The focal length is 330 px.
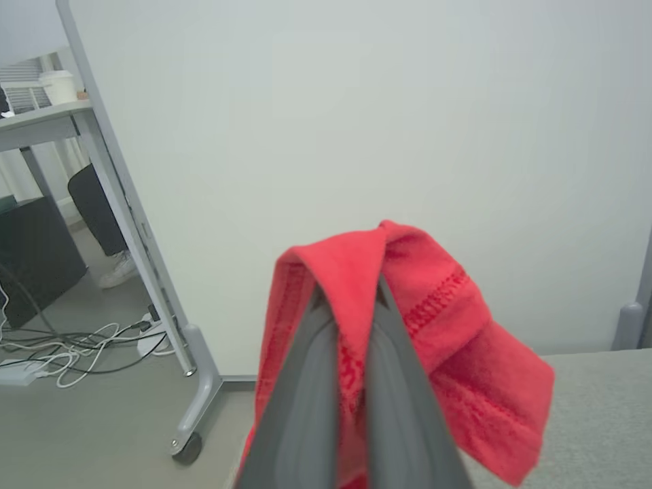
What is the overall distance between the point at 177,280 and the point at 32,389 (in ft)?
2.548

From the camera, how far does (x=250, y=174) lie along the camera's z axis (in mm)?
626

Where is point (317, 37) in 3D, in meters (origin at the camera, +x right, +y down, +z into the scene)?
(-0.013, -0.321, 0.505)

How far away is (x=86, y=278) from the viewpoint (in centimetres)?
173.4

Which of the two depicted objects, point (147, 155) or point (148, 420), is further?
point (148, 420)

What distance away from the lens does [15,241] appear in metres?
1.405

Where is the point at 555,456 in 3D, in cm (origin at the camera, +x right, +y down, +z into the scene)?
(20.9, 19.5, 28.2)

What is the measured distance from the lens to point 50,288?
1.530 metres

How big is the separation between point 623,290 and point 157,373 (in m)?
1.198

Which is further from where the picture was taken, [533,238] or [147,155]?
[147,155]

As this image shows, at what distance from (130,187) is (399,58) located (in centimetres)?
56.7

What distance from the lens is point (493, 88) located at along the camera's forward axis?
0.483 metres

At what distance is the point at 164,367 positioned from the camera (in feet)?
3.479

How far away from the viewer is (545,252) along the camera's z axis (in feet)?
1.874

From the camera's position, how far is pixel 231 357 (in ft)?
2.790

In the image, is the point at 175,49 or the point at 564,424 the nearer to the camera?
the point at 564,424

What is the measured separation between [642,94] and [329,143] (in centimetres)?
49.5

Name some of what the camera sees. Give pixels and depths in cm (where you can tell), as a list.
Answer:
- desk (6, 128)
- red garment (447, 340)
- pale partition wall (399, 123): 53.3 cm
